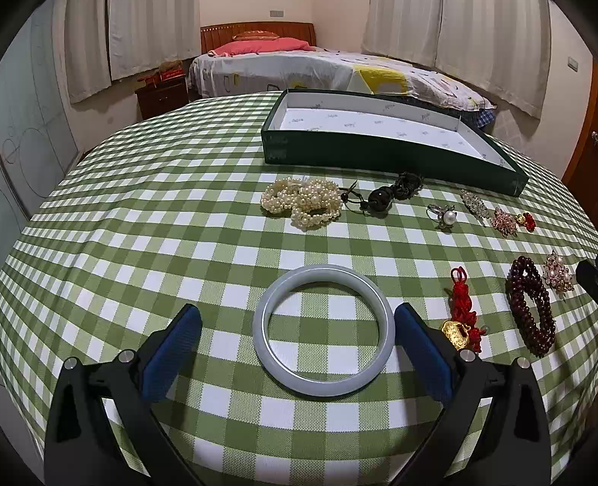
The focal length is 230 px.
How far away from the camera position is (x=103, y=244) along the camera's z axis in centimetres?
14.4

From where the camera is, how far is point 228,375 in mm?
93

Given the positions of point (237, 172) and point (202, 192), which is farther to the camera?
point (237, 172)

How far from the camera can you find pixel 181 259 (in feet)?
0.454

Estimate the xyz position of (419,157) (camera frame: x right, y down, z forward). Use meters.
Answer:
(0.116, -0.082, 0.191)

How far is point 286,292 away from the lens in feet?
0.400

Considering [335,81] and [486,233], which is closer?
[486,233]

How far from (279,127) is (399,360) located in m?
0.279

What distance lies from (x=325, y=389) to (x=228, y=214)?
0.133 metres

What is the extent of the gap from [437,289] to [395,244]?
0.141 ft

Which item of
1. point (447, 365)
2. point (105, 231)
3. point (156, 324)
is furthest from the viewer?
point (105, 231)

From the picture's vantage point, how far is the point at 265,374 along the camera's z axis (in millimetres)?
95

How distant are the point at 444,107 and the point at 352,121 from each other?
790mm

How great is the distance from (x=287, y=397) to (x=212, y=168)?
0.682 feet

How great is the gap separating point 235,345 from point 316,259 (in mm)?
68

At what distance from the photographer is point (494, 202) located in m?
0.191

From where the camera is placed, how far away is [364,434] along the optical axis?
0.074m

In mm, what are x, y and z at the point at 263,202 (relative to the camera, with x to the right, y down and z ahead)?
(-25, -29, 166)

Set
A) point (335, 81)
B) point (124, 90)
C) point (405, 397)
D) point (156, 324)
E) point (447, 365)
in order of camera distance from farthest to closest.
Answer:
point (124, 90), point (335, 81), point (156, 324), point (405, 397), point (447, 365)

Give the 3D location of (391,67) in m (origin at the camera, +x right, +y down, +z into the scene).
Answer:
(0.421, -0.792, 0.770)

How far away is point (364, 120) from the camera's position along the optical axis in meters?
0.312

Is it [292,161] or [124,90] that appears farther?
[124,90]

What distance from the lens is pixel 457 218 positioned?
169mm
